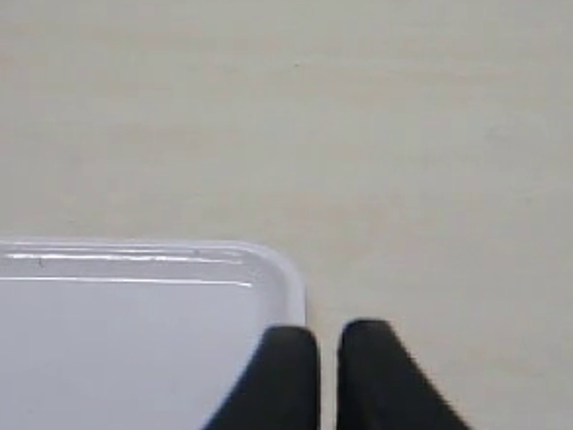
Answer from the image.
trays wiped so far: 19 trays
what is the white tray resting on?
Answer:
a pale wood-look surface
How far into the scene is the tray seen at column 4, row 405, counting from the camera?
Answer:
Around 36.9 centimeters.
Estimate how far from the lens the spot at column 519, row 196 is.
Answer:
That's 46.6 centimeters.
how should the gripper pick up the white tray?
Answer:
pinch it gently by the raised rim and keep it level as it lifts.
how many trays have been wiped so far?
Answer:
19 trays
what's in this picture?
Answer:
a shallow white tray with a rounded corner sits on a pale, wood-look surface, with two dark gripper fingers at the bottom edge.
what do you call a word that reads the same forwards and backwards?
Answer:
it's called a palindrome, like 'level'.
